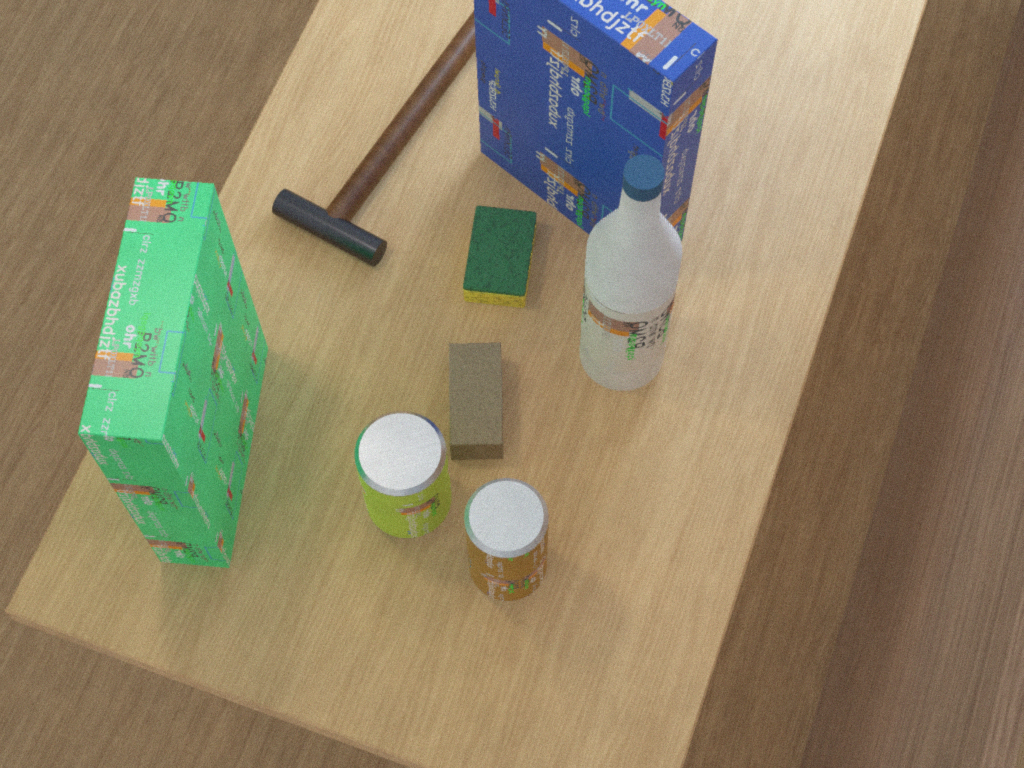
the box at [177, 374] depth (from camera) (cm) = 114
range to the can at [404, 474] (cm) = 128
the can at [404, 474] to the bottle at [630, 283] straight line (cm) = 23
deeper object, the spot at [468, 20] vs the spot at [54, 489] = spot at [54, 489]
